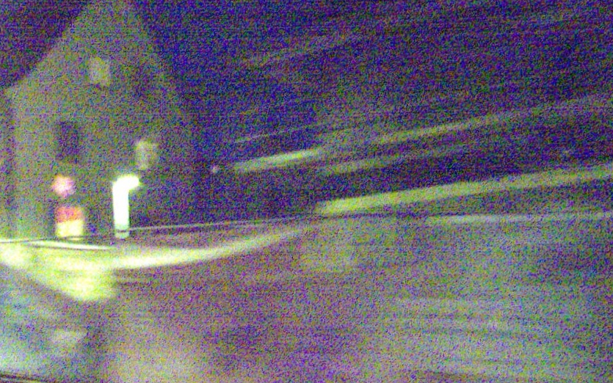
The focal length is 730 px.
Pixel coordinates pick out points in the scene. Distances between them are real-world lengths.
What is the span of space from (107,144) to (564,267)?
2194cm

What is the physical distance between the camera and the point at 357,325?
658 centimetres

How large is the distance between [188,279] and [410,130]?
5.33 meters

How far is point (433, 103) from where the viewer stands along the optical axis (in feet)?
41.8

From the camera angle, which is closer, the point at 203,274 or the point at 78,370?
the point at 203,274

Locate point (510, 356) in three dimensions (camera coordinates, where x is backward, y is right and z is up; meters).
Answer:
(-6.07, 1.55, -1.27)

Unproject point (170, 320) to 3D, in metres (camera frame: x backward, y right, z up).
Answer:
(-7.73, -1.45, -1.35)

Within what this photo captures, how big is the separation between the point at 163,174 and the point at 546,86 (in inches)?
744

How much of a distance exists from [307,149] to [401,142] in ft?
5.29

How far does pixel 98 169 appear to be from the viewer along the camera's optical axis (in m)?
25.2

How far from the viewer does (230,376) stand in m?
7.24

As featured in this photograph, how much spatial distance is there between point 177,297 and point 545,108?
5.94m

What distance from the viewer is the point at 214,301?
7.42 meters

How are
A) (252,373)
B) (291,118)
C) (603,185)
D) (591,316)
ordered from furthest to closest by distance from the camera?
1. (291,118)
2. (603,185)
3. (252,373)
4. (591,316)

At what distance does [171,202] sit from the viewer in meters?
28.6

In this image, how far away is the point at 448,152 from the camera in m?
12.5

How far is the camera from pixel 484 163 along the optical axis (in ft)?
40.2

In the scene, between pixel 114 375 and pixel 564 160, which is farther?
pixel 564 160

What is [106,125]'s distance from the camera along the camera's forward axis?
2599 cm

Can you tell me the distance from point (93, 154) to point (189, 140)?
5682 mm

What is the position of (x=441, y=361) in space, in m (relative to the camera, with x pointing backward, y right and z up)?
(-6.26, 1.08, -1.37)

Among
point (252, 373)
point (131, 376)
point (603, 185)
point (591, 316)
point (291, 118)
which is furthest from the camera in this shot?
point (291, 118)

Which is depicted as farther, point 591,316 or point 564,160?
point 564,160
